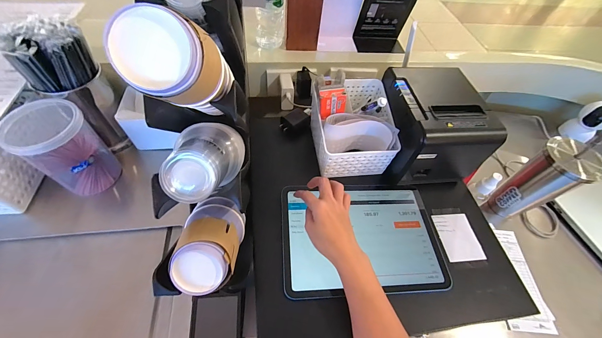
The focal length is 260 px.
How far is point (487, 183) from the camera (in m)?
0.46
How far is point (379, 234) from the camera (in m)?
0.41
